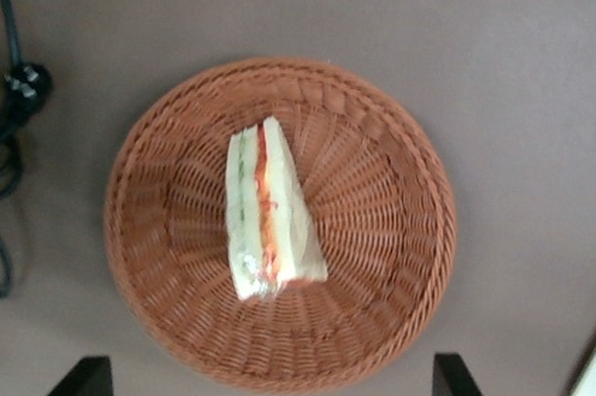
If a robot planned a grasp for the sandwich assuming it was the size of the round reddish-brown basket @ x=378, y=195, would it underestimate or overestimate the object's width? -> overestimate
Would it be wrong to call the round reddish-brown basket @ x=378, y=195 the smaller one compared with the sandwich? -> yes
